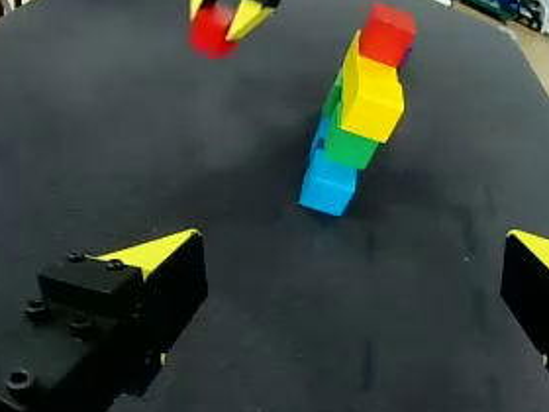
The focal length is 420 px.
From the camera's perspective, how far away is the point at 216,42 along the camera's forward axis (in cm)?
30.5

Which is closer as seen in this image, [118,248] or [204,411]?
[204,411]

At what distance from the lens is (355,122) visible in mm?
243

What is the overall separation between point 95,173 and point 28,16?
215 millimetres

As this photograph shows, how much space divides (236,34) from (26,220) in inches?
8.00

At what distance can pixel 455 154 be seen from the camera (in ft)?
1.21

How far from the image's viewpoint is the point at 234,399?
0.19m

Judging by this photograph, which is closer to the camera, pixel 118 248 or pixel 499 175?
pixel 118 248

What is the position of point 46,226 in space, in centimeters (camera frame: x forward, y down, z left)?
(22.2, 2.1, 13.6)

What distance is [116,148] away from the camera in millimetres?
275

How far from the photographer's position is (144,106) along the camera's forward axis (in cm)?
30.6

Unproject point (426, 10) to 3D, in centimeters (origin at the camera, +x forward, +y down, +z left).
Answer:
(62.5, -33.5, -26.0)

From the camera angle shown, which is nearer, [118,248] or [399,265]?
[118,248]

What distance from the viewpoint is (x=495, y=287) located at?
27.3 centimetres

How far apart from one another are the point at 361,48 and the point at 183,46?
7.46 inches

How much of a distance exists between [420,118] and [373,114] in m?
0.18

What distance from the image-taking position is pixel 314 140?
329 millimetres

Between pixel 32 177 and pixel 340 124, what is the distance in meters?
0.20

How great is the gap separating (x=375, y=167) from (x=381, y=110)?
0.331 ft

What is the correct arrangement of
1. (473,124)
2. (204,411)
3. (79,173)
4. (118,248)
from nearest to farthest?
1. (204,411)
2. (118,248)
3. (79,173)
4. (473,124)

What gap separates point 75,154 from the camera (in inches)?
10.24

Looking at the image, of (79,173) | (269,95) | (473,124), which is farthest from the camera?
(473,124)

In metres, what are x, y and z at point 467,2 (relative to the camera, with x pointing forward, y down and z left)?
(3.367, -1.945, -1.864)
